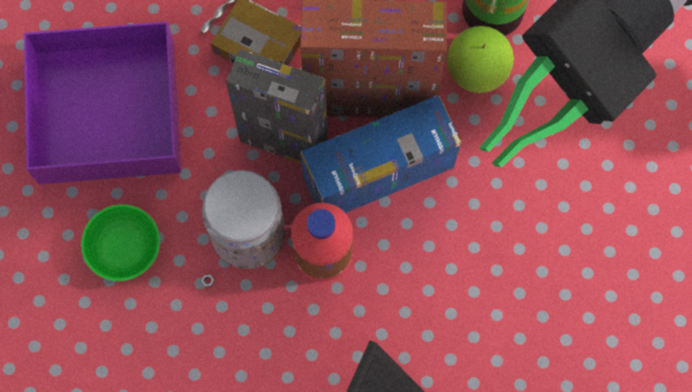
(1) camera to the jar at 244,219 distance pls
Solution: Around 4.5ft
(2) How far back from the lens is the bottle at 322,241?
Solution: Around 4.5ft
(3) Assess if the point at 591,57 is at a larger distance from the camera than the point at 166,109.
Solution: No
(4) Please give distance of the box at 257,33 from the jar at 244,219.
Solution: Around 0.9ft
